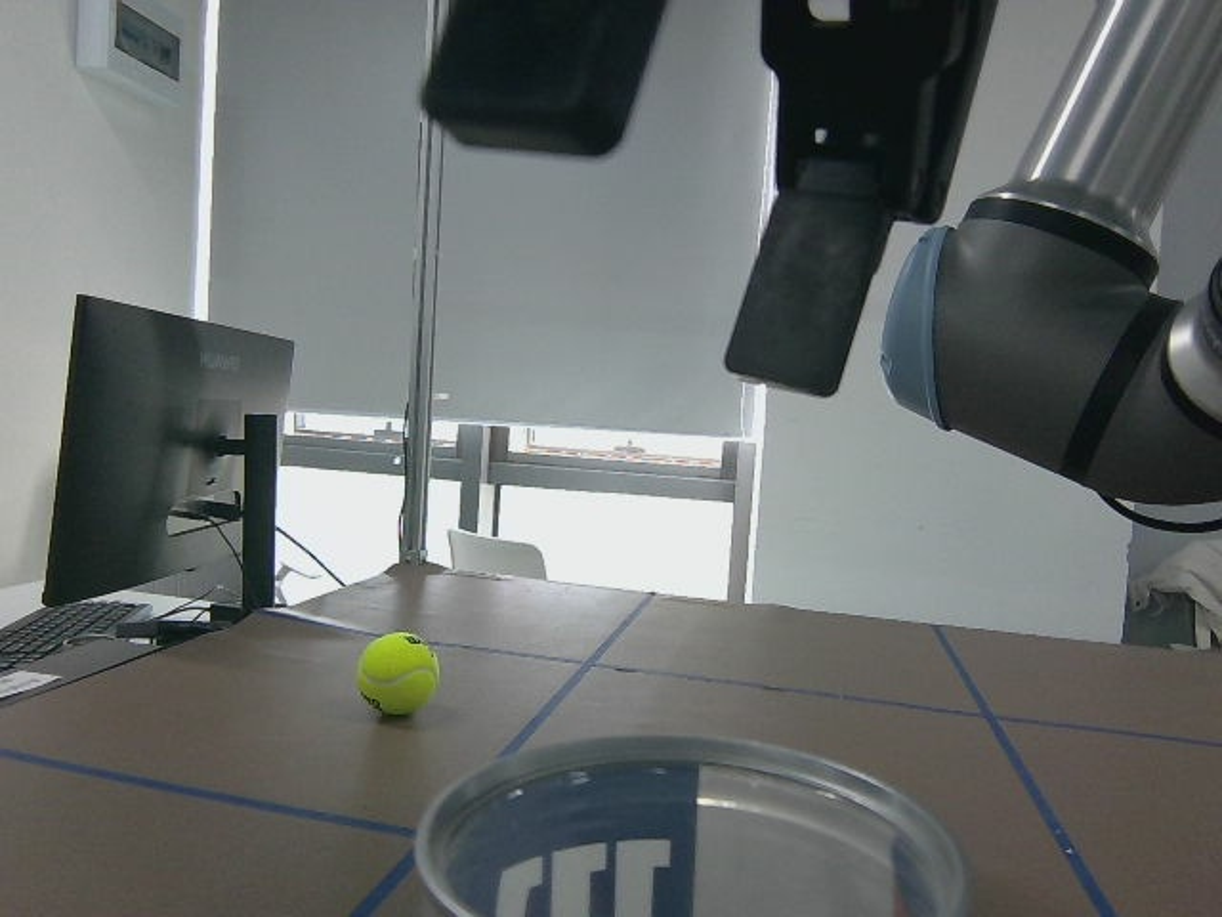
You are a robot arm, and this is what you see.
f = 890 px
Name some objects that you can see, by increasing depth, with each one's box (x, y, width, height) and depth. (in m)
1. yellow tennis ball: [357, 632, 82, 82], 0.730 m
2. black computer monitor: [42, 296, 252, 315], 1.053 m
3. black keyboard: [0, 600, 149, 72], 1.176 m
4. white wall thermostat: [76, 0, 107, 103], 2.461 m

